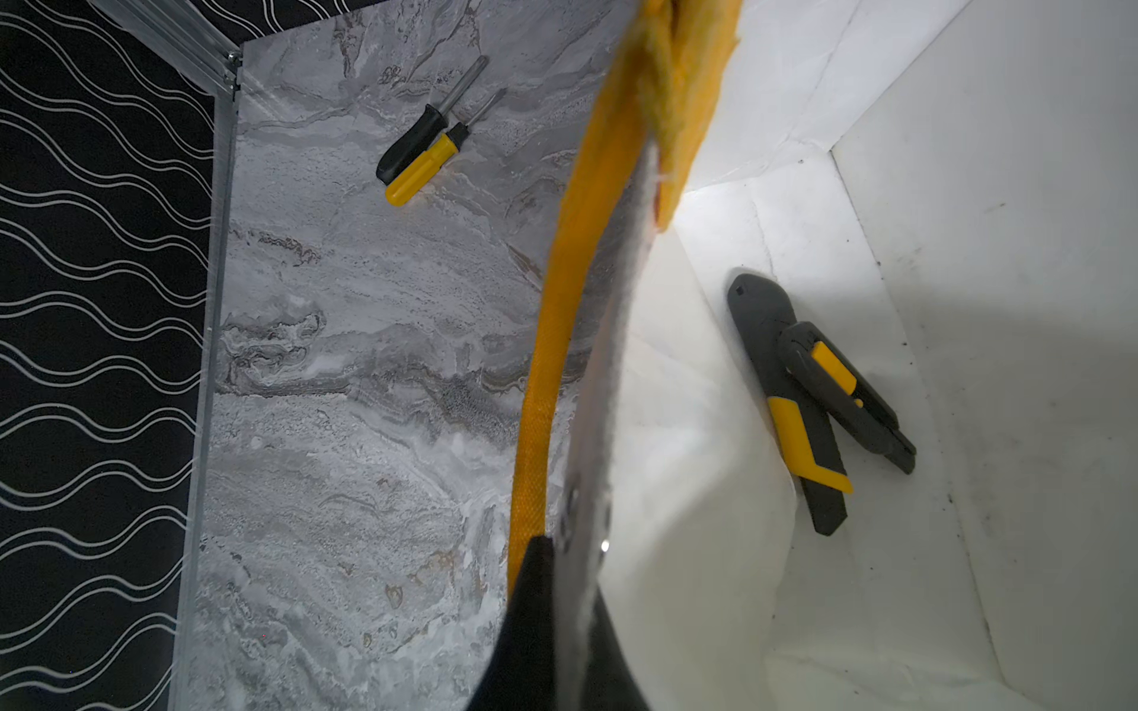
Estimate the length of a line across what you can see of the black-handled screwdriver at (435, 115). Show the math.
Real size ≈ 14.4 cm
Edges: (379, 180), (487, 58)
Size in the image = sqrt((487 - 379)^2 + (180 - 58)^2) = 163 px
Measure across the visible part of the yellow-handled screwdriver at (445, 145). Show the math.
Real size ≈ 14.2 cm
Edges: (389, 202), (504, 87)
Size in the image = sqrt((504 - 389)^2 + (202 - 87)^2) = 163 px
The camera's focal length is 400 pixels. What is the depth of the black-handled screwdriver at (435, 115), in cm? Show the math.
Distance from the camera = focal length * real size / size in the image = 400 * 14.4 / 163 = 35.3 cm
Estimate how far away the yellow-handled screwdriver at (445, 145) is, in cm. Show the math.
Distance from the camera = focal length * real size / size in the image = 400 * 14.2 / 163 = 34.8 cm
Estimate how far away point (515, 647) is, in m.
0.063
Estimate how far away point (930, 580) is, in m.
0.238
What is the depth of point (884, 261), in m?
0.262
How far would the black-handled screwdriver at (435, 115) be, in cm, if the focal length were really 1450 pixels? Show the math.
Distance from the camera = focal length * real size / size in the image = 1450 * 14.4 / 163 = 128.1 cm
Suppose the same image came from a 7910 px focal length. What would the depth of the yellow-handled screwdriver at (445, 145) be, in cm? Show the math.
Distance from the camera = focal length * real size / size in the image = 7910 * 14.2 / 163 = 689.1 cm
